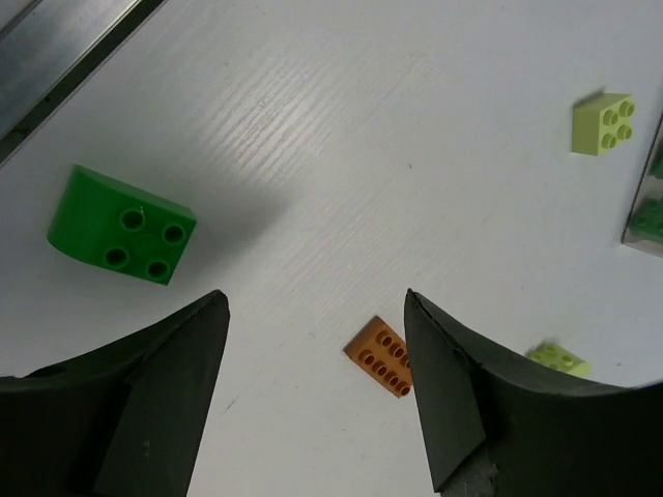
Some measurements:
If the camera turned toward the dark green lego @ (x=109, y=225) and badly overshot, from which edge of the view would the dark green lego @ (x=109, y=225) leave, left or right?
right
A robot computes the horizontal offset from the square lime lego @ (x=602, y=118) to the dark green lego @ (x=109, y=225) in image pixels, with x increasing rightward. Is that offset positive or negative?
negative
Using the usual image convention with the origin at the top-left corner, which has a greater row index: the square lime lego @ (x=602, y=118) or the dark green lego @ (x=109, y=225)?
the dark green lego
